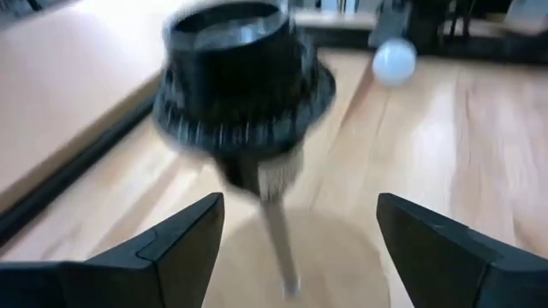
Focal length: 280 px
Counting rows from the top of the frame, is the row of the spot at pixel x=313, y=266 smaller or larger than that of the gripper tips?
larger
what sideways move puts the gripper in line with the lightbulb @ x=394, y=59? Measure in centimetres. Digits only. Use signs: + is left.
-17
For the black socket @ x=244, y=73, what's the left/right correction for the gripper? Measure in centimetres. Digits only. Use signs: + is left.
2
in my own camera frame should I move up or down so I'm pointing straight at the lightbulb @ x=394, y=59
up
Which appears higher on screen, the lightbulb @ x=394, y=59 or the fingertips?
the lightbulb @ x=394, y=59
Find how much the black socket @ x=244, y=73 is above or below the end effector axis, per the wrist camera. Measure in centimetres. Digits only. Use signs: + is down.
-5
